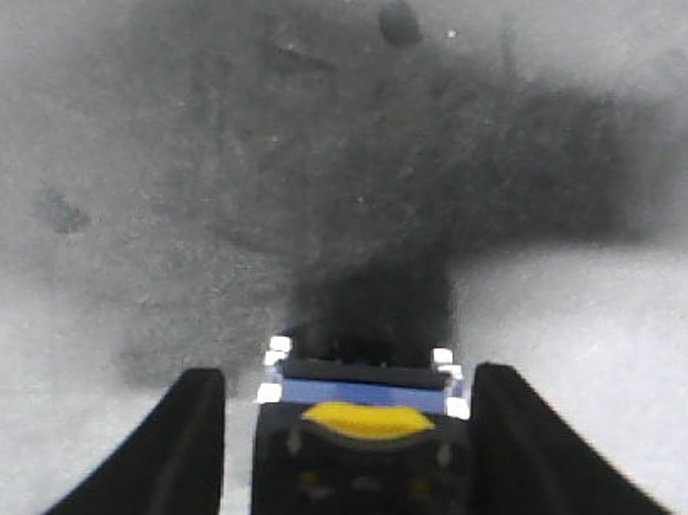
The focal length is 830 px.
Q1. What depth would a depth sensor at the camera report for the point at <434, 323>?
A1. 5.4 inches

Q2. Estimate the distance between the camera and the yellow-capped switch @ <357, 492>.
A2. 3.9 inches

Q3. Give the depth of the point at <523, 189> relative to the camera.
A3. 5.2 inches

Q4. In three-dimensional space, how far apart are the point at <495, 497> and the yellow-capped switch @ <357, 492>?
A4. 0.7 inches

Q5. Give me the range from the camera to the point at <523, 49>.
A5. 5.0 inches

